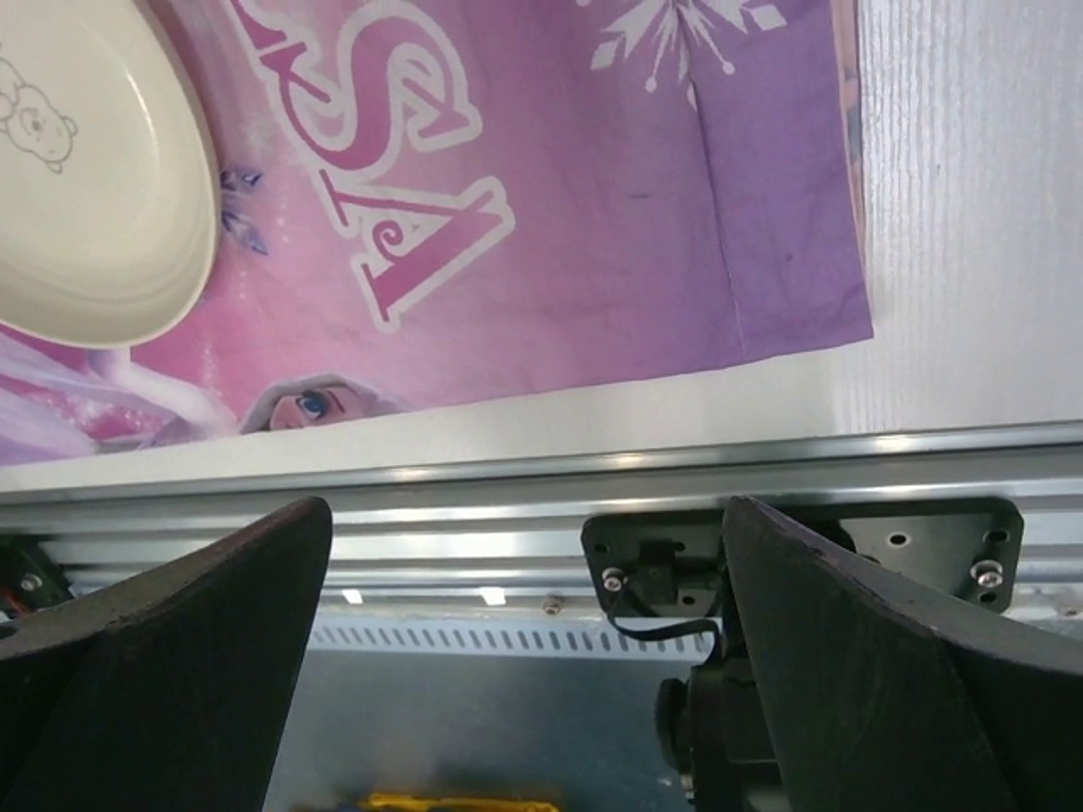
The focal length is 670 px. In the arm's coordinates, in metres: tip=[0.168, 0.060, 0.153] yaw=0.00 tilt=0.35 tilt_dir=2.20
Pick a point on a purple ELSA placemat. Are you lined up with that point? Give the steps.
Purple ELSA placemat: at (491, 198)
Spot straight below the gripper: (604, 270)
Error right in the image ≈ -0.045 m
Error up in the image ≈ 0.025 m
Image right, in the arm's axes = (cos(yaw), sin(yaw)) = (cos(0.00), sin(0.00)) = (1.000, 0.000)
Image up, in the arm's axes = (-sin(yaw), cos(yaw)) = (0.000, 1.000)
Move = error right · image right + error up · image up = -0.045 · (1.000, 0.000) + 0.025 · (0.000, 1.000) = (-0.045, 0.025) m
Target = tip + move = (0.168, 0.060) + (-0.045, 0.025) = (0.123, 0.085) m
Length of the move = √((-0.045)² + 0.025²) = 0.051 m
Lined up (within 0.02 m)? 0.051 ≥ 0.02, so no
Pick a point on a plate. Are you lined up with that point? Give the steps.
Plate: at (107, 156)
Spot straight below the gripper: (604, 270)
Error right in the image ≈ -0.210 m
Error up in the image ≈ 0.033 m
Image right, in the arm's axes = (cos(yaw), sin(yaw)) = (cos(0.00), sin(0.00)) = (1.000, 0.000)
Image up, in the arm's axes = (-sin(yaw), cos(yaw)) = (0.000, 1.000)
Move = error right · image right + error up · image up = -0.210 · (1.000, 0.000) + 0.033 · (0.000, 1.000) = (-0.210, 0.033) m
Target = tip + move = (0.168, 0.060) + (-0.210, 0.033) = (-0.042, 0.093) m
Length of the move = √((-0.210)² + 0.033²) = 0.213 m
Lined up (within 0.02 m)? 0.213 ≥ 0.02, so no
